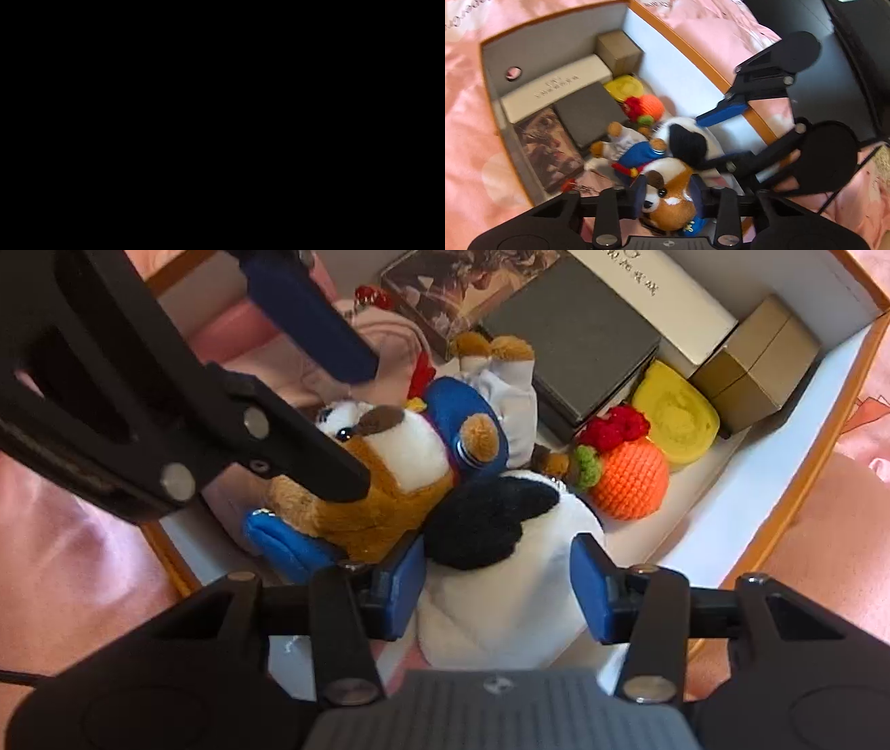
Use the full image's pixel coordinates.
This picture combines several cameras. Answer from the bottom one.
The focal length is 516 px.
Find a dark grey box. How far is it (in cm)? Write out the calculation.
Location: (578, 348)
Edges: (517, 292), (614, 395)
Span in the image = √((614 - 517)² + (395 - 292)²) = 141 px
Physical span ≈ 8.0 cm
Distance = focal length · physical span / span in the image = 516 · 8.0 / 141 = 29.3 cm
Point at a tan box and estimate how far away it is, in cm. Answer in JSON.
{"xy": [754, 355], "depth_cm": 26.7}
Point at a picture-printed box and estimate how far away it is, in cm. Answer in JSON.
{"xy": [470, 266], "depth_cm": 28.4}
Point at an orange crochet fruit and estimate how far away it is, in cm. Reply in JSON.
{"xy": [629, 480], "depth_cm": 25.7}
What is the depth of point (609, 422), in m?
0.265
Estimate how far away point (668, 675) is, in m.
0.061
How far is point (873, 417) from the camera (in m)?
0.322
